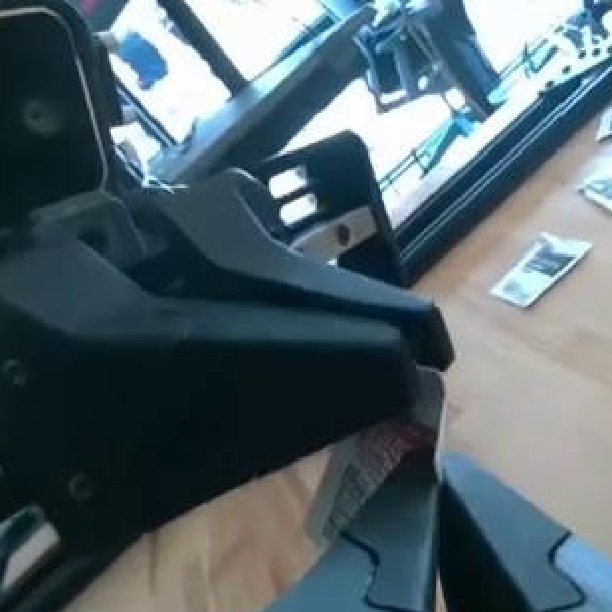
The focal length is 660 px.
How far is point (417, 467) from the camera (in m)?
0.097
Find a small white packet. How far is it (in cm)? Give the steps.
Pixel: (554, 255)
Edge pixels: (507, 300), (568, 239)
Size in pixels = sqrt((568 - 507)^2 + (300 - 239)^2) = 86 px
True size: about 5.7 cm
Distance from the camera = focal length * true size / size in pixels = 660 * 5.7 / 86 = 43.7 cm
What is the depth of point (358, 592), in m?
0.062
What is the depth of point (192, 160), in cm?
78.5
